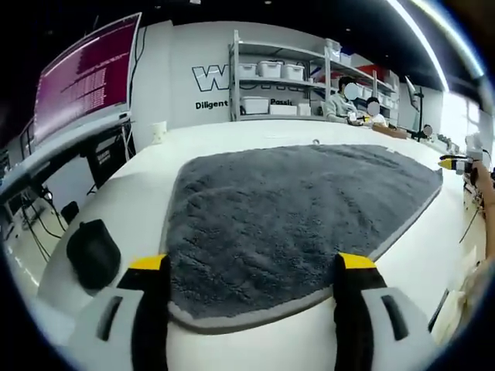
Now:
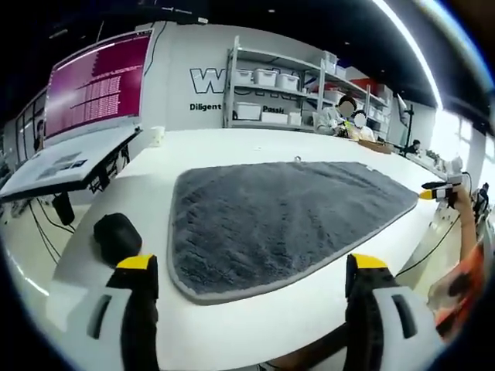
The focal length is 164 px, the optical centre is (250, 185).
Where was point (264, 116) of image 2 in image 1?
[273, 109]
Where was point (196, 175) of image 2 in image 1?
[201, 162]
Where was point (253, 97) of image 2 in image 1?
[259, 90]
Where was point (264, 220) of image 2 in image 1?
[288, 207]
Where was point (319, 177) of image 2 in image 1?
[343, 158]
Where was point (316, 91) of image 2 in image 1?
[323, 80]
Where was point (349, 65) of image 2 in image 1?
[353, 52]
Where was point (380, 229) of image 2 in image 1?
[421, 211]
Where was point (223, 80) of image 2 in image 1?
[227, 76]
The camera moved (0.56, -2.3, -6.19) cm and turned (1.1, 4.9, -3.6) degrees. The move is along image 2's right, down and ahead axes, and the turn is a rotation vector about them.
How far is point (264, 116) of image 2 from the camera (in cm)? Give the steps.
Match in image 1: (273, 109)
Lens distortion: too large to triangulate
Depth ≈ 239.5 cm
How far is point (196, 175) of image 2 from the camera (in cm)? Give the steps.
Match in image 1: (201, 162)
Lens distortion: small
Corrected for the turn = (201, 162) rotated by (-1.1, -4.9, 3.6) degrees = (187, 161)
Parallax in y = 161 - 175 = -14 px
Pixels from centre = 161 - 185 = -24 px
Depth = (focal length × move down - pixels from centre × move ahead) / parallax = (164 × (-2.3) - (-24) × (-6.19)) / (-14) = (-377.2 - 148.56) / (-14) = -525.76 / (-14) = 37.6 cm
